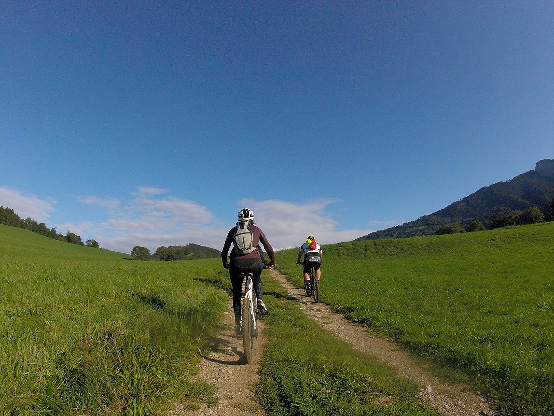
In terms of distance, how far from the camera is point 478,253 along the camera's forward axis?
30.5 meters

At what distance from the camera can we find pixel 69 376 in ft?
13.2

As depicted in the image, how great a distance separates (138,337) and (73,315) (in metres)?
2.99

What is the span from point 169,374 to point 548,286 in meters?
20.3

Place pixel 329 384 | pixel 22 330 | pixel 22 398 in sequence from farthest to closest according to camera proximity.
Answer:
1. pixel 22 330
2. pixel 329 384
3. pixel 22 398

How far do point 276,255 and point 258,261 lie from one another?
42903 mm

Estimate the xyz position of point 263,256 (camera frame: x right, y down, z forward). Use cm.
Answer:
(-36, 130, 738)

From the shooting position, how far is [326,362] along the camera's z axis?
539 cm

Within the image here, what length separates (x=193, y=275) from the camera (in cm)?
1850

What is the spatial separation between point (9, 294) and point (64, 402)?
7.05 meters

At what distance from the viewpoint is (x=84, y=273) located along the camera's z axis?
15.8 metres

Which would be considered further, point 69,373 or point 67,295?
point 67,295

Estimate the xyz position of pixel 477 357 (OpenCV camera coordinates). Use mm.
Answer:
(4179, 3118, 5699)

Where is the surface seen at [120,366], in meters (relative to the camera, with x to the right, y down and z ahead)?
(-2.48, 2.52, 4.35)

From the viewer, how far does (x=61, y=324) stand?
18.6ft

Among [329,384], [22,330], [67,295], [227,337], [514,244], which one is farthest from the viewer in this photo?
[514,244]

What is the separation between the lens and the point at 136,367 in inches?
171

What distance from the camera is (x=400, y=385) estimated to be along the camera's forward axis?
15.6ft

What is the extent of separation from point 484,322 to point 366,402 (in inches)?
286

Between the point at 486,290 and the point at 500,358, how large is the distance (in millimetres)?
11708

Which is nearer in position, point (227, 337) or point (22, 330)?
point (22, 330)

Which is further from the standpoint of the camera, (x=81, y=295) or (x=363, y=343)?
(x=81, y=295)

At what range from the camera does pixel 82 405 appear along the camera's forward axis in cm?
371
